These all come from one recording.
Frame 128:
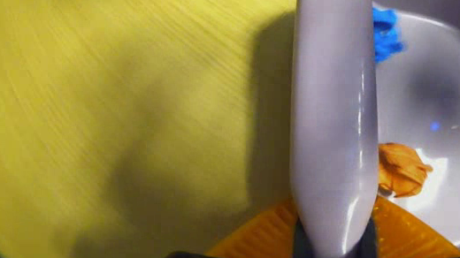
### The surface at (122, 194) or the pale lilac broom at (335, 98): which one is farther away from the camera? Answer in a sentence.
I'd go with the surface at (122, 194).

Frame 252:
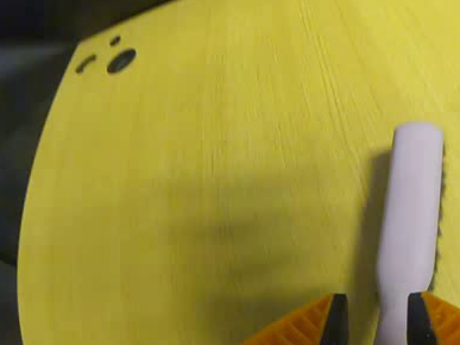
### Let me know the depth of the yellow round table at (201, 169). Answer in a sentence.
That's 34.2 cm.

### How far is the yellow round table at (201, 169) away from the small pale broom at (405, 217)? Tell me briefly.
approx 19.9 cm

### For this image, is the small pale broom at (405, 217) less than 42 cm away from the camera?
Yes

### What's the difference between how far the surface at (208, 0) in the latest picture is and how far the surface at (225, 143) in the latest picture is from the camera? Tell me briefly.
Just about 15.4 cm.

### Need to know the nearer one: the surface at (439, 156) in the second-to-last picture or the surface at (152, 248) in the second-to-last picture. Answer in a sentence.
It's the surface at (439, 156) in the second-to-last picture.

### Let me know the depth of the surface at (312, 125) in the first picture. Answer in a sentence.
It's about 11.1 cm away.

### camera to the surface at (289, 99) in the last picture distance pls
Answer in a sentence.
It's 34.1 cm away.

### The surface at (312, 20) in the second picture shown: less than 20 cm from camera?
No

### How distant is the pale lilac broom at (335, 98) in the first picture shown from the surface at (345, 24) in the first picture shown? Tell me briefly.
Around 3.9 cm, point to point.

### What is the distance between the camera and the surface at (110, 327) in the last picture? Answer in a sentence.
Its depth is about 29.3 cm.

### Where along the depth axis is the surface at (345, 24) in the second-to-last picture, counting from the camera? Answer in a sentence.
The camera is 10.9 cm from the surface at (345, 24) in the second-to-last picture.

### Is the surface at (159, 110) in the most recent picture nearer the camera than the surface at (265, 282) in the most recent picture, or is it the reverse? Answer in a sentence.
The surface at (265, 282) in the most recent picture is in front.

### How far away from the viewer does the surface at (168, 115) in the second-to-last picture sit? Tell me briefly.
Depth: 20.3 cm.

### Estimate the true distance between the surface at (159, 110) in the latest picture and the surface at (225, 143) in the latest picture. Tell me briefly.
About 10.5 cm apart.

